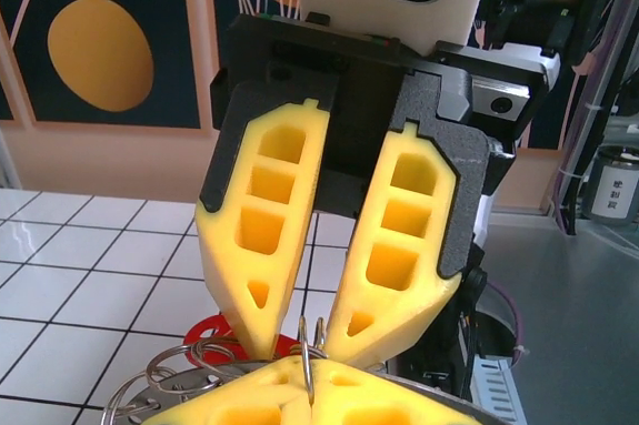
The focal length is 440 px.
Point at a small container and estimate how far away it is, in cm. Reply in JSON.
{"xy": [622, 170], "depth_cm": 65.5}
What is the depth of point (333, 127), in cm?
14.2
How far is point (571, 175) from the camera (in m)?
0.684
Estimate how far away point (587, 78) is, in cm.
63.4
